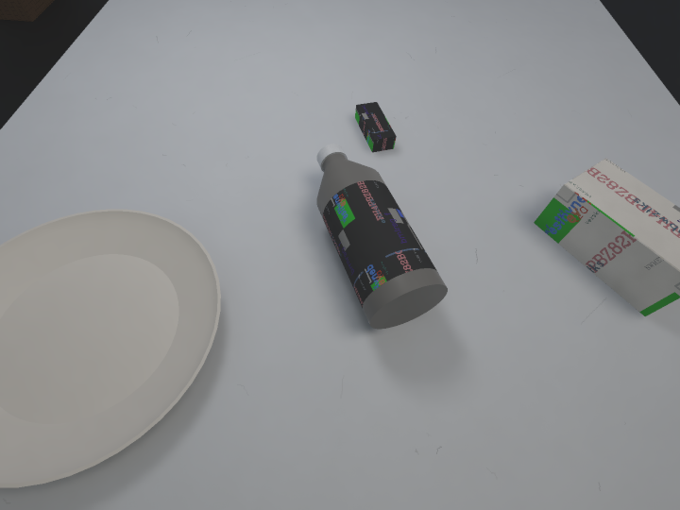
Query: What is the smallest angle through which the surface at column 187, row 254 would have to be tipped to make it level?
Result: 27 degrees
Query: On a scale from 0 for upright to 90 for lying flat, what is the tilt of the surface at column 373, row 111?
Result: 90 degrees
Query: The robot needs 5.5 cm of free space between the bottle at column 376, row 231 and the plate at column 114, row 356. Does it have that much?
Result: yes
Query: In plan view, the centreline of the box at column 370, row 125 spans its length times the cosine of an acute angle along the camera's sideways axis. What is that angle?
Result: 73 degrees
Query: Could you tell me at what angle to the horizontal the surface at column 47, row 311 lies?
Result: 0 degrees
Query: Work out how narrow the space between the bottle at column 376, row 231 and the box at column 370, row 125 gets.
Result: 5.6 cm
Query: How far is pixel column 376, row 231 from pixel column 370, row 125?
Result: 20.2 cm
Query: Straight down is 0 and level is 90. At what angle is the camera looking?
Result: 33 degrees
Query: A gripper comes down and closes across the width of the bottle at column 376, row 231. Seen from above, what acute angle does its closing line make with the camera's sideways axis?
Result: 25 degrees
